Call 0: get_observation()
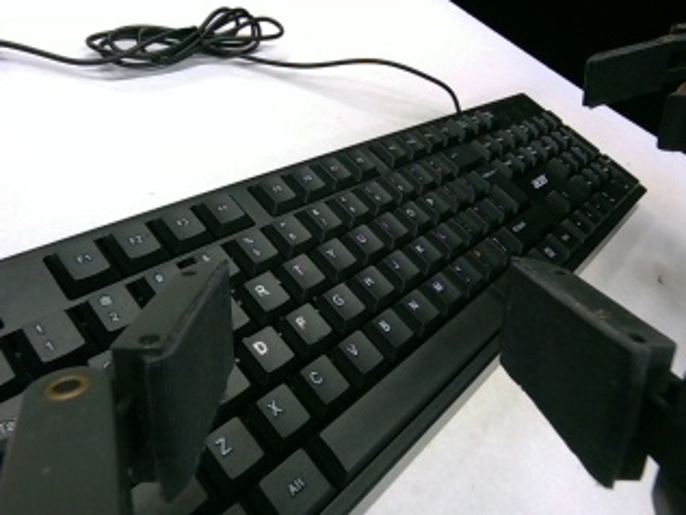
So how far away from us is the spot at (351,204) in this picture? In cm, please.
Around 22.1 cm.

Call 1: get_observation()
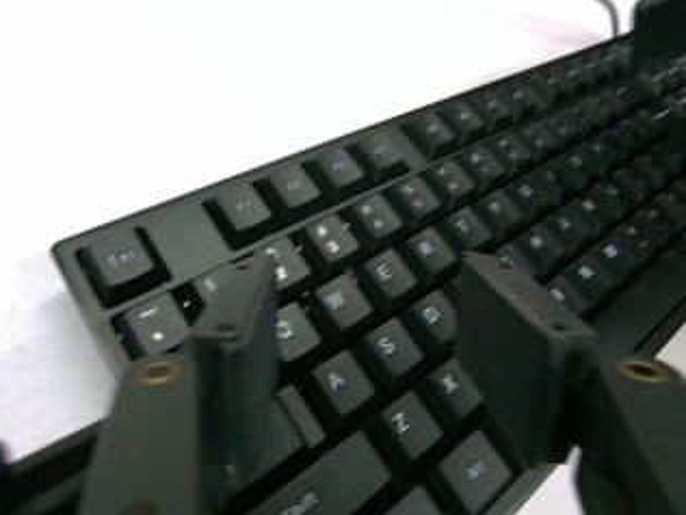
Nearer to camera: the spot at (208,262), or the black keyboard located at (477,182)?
I'd say the spot at (208,262).

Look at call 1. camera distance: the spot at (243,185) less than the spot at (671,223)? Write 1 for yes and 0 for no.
1

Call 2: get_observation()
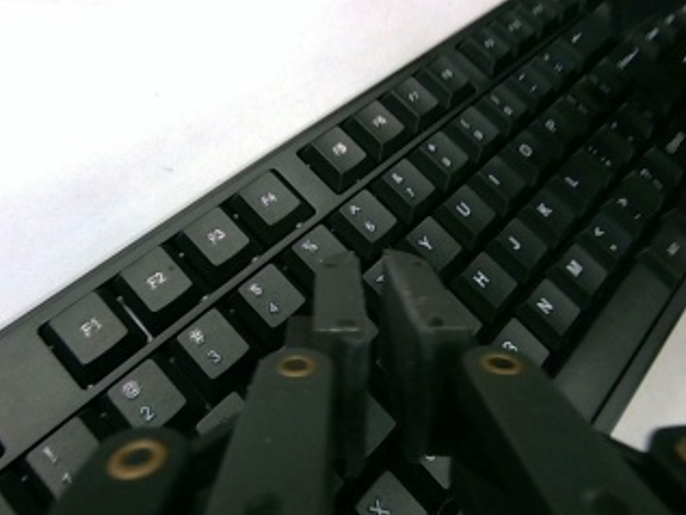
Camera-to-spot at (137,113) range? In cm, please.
Approximately 16.4 cm.

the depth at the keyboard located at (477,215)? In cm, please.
Its depth is about 14.8 cm.

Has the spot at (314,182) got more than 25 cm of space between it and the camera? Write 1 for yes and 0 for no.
0

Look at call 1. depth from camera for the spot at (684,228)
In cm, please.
The spot at (684,228) sits about 20.8 cm away.

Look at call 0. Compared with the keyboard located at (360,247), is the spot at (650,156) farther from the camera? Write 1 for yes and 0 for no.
1

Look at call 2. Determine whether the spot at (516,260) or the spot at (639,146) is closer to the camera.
The spot at (516,260), I think.

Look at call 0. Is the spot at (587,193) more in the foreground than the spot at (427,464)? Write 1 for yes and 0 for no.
0

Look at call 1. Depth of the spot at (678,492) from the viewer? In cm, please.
Its depth is about 4.9 cm.

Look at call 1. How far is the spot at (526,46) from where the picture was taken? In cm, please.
The spot at (526,46) sits about 28.5 cm away.

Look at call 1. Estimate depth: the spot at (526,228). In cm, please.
Roughly 18.1 cm.

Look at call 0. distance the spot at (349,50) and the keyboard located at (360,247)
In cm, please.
Estimated: 24.3 cm.

